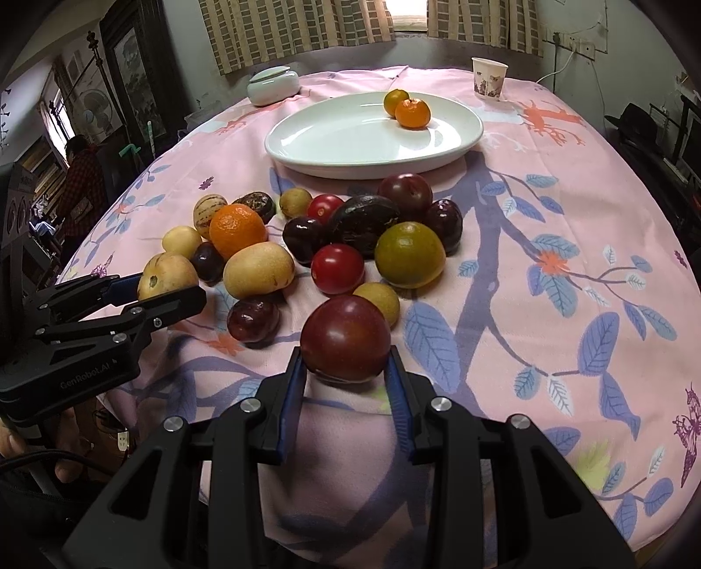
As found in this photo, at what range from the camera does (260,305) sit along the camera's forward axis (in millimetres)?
146

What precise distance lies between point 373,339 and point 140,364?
0.510ft

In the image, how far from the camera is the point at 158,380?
12.5cm

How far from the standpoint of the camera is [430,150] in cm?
25.3

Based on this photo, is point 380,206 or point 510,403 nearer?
point 510,403

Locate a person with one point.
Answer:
(81, 175)

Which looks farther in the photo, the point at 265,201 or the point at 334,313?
the point at 265,201

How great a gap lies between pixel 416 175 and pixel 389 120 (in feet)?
0.669

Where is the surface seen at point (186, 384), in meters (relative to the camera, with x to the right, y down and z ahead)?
(-0.087, 0.053, 0.120)

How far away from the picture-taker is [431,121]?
29.9 centimetres

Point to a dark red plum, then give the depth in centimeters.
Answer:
(346, 337), 10.0 centimeters

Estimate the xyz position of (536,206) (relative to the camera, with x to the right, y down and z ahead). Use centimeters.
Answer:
(16.5, -7.0, 18.6)

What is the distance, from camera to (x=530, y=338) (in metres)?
0.125

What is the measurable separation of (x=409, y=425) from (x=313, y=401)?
0.187ft

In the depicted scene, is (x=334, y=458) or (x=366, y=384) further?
(x=366, y=384)

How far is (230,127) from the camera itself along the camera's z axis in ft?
1.546

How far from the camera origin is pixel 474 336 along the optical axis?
0.136 meters

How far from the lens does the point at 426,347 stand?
13.9 cm

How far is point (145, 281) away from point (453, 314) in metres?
0.189
